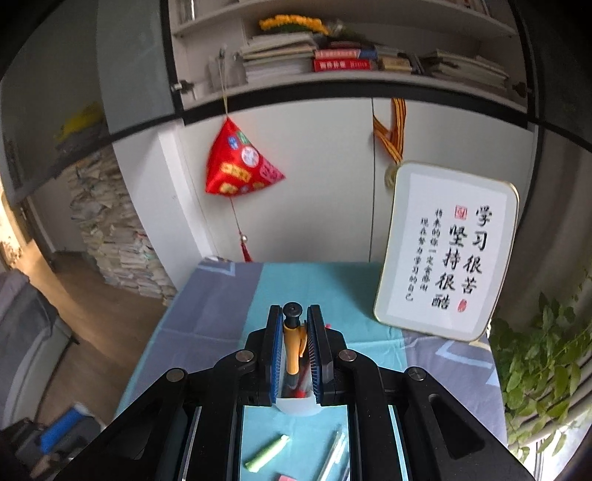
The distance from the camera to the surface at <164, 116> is 440 mm.
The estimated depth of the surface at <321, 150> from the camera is 503 mm.
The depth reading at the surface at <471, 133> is 379 mm.
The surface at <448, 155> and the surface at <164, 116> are 726 mm apart.
